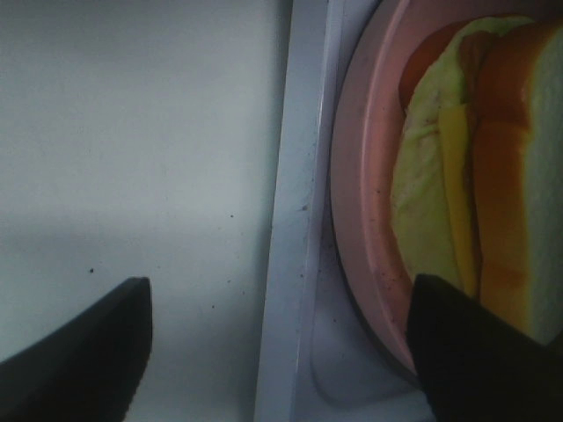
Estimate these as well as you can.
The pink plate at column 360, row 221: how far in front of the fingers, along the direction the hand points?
around 50 mm
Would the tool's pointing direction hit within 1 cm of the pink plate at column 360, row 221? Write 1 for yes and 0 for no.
0
